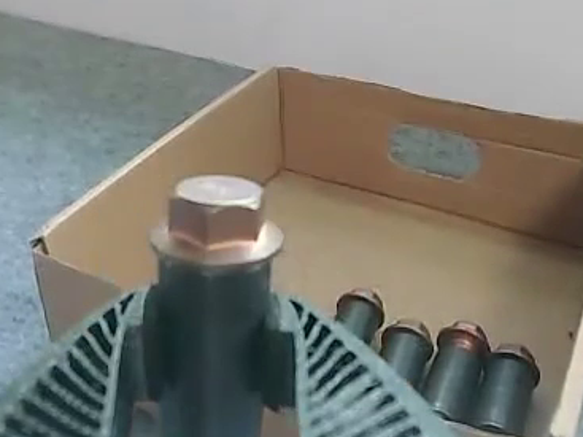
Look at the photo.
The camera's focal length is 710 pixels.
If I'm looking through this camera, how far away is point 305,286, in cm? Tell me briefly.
In this image, the depth of point 305,286 is roughly 33.3 cm.
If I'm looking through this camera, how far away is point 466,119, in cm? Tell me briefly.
In this image, the depth of point 466,119 is roughly 33.4 cm.
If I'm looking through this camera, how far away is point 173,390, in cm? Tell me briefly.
In this image, the depth of point 173,390 is roughly 12.1 cm.
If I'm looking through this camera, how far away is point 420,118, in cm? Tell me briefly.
In this image, the depth of point 420,118 is roughly 34.6 cm.
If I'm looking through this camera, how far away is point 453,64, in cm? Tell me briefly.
In this image, the depth of point 453,64 is roughly 44.8 cm.
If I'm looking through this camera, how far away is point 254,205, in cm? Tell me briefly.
In this image, the depth of point 254,205 is roughly 11.3 cm.
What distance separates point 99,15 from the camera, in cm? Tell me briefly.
Point 99,15 is at a depth of 59.0 cm.
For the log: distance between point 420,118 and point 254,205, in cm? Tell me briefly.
A straight line from point 420,118 to point 254,205 would be 24.7 cm long.
